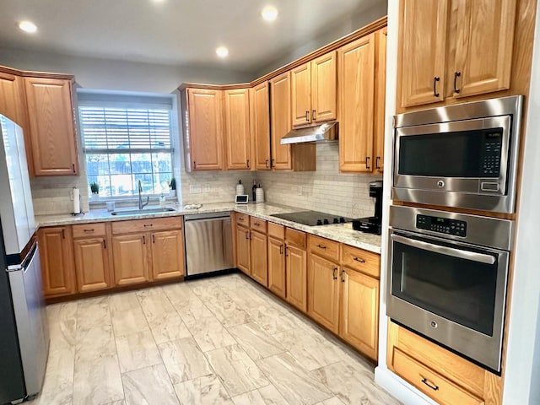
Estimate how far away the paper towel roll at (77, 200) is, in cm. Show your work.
Edge pixels: (75, 187), (77, 214)
Physical size ≈ 30.8 cm
Size in the image = √((77 − 75)² + (214 − 187)²) = 27 px
Focal length ≈ 340 px
Depth = focal length × physical size / size in the image = 340 × 30.8 / 27 = 387.9 cm
